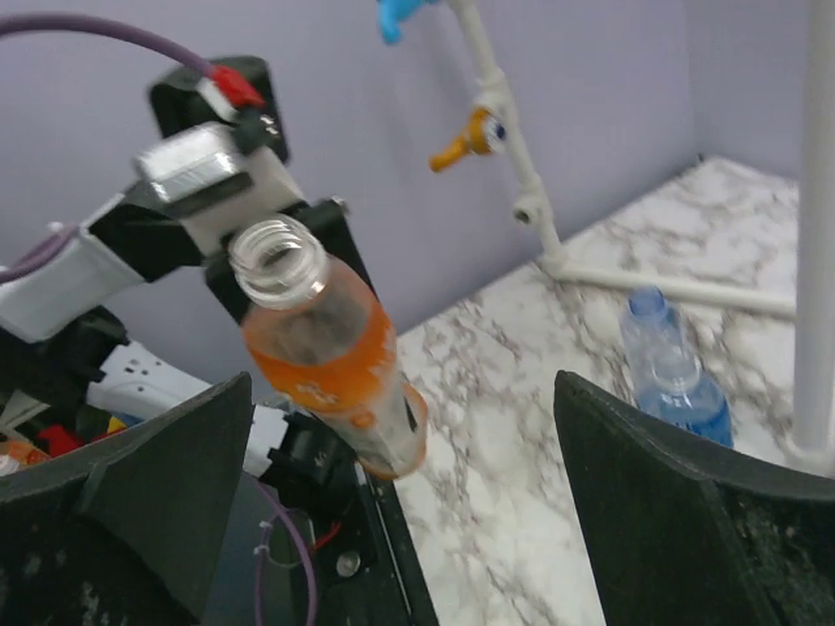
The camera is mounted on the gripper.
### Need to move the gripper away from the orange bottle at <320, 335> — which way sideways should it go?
right

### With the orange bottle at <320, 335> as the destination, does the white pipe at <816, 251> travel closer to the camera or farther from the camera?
closer

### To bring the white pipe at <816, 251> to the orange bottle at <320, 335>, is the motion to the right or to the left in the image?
left

